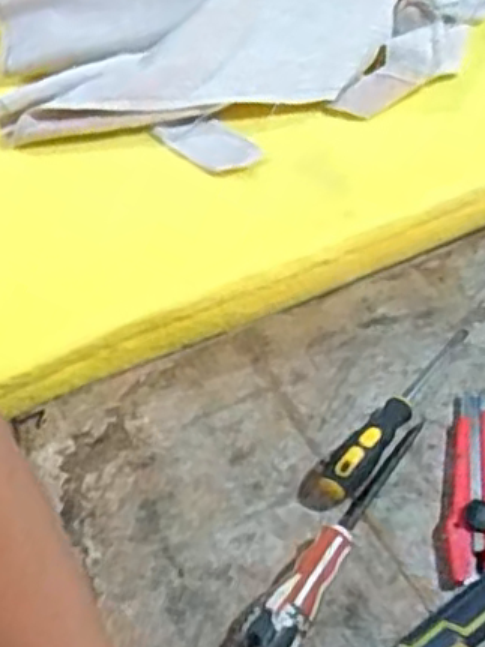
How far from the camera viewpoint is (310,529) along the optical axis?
23.60 inches

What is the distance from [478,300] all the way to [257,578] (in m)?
0.292

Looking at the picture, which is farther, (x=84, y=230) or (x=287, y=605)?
(x=84, y=230)

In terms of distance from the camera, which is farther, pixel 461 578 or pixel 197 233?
pixel 197 233

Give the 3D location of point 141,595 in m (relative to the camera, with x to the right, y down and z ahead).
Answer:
(-0.065, 0.175, 0.570)

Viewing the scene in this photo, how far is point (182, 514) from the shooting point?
2.013 ft

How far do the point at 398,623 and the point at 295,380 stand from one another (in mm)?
196

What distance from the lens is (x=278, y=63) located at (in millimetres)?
798

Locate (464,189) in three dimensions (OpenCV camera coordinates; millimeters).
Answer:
(187, -112, 728)

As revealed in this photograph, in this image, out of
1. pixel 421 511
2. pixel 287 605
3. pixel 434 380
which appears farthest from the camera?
pixel 434 380

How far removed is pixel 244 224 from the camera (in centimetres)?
74.8

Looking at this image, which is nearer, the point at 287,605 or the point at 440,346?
the point at 287,605

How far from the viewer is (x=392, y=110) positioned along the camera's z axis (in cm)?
78.3

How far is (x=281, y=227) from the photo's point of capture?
73.5 centimetres

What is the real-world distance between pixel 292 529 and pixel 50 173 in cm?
40.0

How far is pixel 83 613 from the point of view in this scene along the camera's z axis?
392 millimetres

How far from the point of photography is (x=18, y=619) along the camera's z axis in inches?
14.68

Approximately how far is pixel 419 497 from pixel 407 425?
59 mm

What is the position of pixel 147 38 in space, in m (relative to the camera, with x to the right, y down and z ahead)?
(-0.094, -0.282, 0.846)

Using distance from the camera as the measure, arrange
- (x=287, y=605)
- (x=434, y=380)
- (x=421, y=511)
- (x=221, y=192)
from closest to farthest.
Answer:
1. (x=287, y=605)
2. (x=421, y=511)
3. (x=434, y=380)
4. (x=221, y=192)

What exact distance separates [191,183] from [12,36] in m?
0.296

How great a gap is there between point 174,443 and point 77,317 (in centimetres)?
19.1

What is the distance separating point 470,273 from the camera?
28.98 inches
